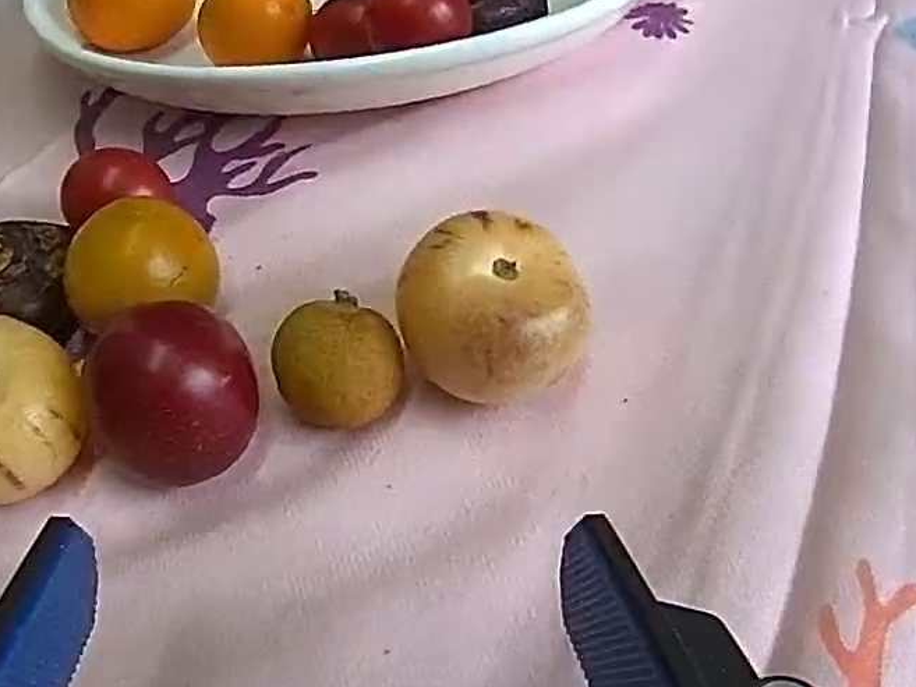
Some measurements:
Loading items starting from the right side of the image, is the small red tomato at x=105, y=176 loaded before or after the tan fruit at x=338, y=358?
after
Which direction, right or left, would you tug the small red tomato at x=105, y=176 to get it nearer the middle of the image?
right
